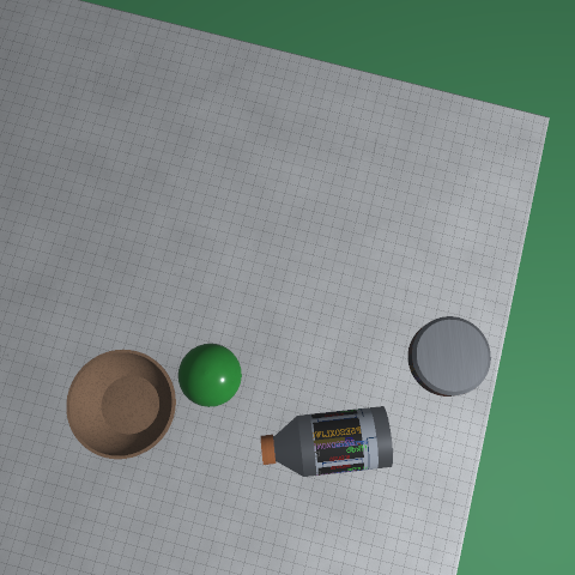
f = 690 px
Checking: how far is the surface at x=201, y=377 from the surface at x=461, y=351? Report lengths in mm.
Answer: 276 mm
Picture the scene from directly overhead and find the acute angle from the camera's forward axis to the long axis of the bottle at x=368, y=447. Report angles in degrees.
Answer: 83°
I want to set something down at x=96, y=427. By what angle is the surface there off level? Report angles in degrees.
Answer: 53°
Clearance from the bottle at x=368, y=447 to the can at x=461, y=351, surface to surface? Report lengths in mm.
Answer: 50 mm
